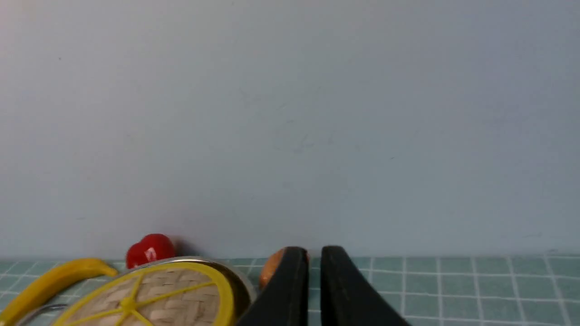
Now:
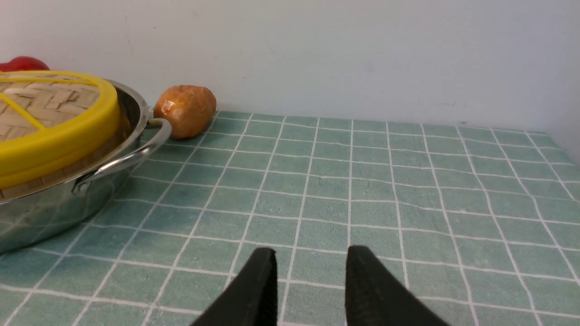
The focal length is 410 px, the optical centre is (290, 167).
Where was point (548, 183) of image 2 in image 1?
out of view
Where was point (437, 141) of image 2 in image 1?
[527, 283]
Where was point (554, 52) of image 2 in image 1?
out of view
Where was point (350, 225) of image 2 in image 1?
out of view
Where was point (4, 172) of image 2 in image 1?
out of view
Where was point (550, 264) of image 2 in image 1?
out of view
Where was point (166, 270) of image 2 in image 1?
out of view
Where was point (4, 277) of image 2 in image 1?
out of view
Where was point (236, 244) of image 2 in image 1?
out of view
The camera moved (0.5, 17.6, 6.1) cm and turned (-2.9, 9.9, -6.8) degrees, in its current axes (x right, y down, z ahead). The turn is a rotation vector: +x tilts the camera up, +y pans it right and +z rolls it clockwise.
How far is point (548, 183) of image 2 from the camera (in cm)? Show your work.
Same point in image 1: out of view, so can't triangulate
Estimated depth ≈ 42.7 cm
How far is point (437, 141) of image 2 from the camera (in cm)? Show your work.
Same point in image 1: (527, 283)
Lens distortion: small
Without the rotation = (527, 283) rotated by (2.9, -9.9, 6.8) degrees = (426, 274)
Parallax in y = 274 − 141 = 133 px
Pixels from centre = 274 − 167 = 107 px
Depth = (focal length × move down − pixels from centre × move ahead) ÷ parallax = (410 × 17.6 − 107 × 6.1) ÷ 133 = (7216 − 652.7) ÷ 133 = 6563.3 ÷ 133 = 49.3 cm
